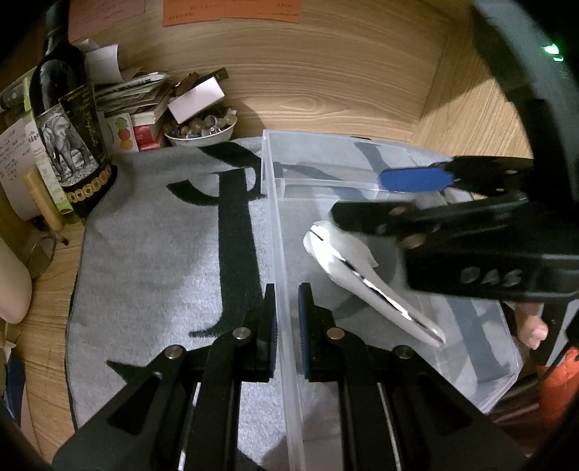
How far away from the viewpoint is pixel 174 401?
45mm

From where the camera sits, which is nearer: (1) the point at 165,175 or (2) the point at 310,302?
(2) the point at 310,302

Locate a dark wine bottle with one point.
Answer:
(69,119)

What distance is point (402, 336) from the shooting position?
0.526 ft

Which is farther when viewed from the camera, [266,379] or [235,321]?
[235,321]

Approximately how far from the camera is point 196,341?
0.140 m

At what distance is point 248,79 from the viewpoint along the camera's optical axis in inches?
11.38

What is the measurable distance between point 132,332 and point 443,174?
10.20 inches

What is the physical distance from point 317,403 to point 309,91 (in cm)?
42.4

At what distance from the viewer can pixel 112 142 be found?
195mm

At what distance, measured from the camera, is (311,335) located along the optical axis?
8.0cm

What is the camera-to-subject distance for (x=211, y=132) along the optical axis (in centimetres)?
25.6

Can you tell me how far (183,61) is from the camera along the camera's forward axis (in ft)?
0.756

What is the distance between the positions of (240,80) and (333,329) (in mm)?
363

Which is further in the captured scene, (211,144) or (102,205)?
(211,144)

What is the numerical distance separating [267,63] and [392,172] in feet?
0.919

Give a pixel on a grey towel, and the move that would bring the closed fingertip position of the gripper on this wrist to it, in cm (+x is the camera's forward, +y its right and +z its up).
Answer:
(152, 253), offset (4.7, -12.7, 1.7)

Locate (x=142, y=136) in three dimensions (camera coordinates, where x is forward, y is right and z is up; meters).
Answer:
(0.212, -0.183, 0.122)

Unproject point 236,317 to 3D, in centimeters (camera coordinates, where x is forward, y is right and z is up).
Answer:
(15.7, -4.0, -6.3)
